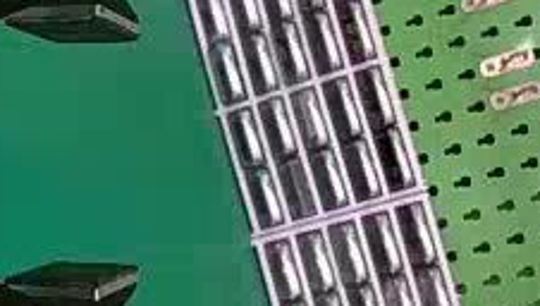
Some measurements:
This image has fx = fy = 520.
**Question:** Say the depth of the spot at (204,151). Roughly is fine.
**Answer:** 617 millimetres

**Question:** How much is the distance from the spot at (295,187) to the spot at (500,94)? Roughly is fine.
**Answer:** 331 millimetres

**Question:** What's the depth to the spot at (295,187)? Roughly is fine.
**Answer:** 643 millimetres

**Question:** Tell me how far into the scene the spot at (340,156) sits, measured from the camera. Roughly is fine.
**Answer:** 621 millimetres

